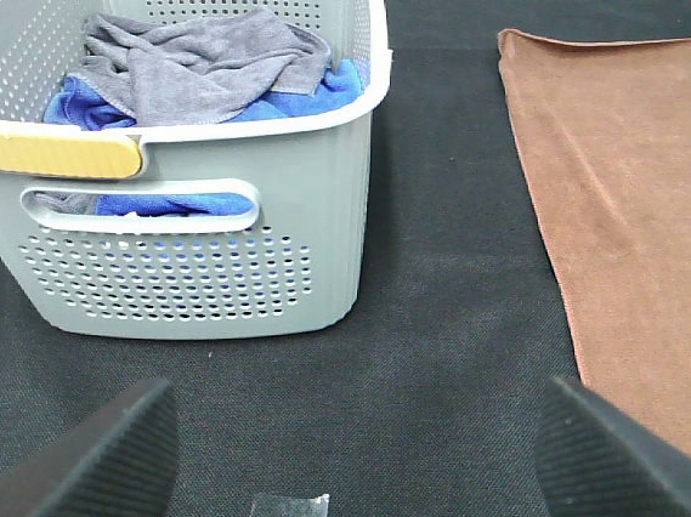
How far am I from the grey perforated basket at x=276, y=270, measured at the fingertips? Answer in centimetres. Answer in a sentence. Measured from the fingertips, the grey perforated basket at x=276, y=270 is 25.4 cm away.
